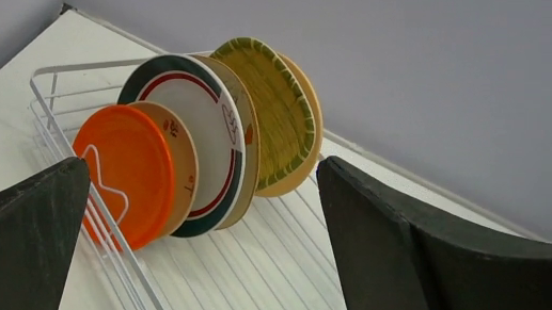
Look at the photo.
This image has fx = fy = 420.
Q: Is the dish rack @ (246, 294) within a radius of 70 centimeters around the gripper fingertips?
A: Yes
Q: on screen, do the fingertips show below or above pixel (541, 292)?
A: Above
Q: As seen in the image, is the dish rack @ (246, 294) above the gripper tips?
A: No
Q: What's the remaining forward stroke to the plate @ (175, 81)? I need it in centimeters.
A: Approximately 22.8 centimeters
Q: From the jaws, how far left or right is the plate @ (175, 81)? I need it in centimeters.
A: Left by 4.0 centimeters
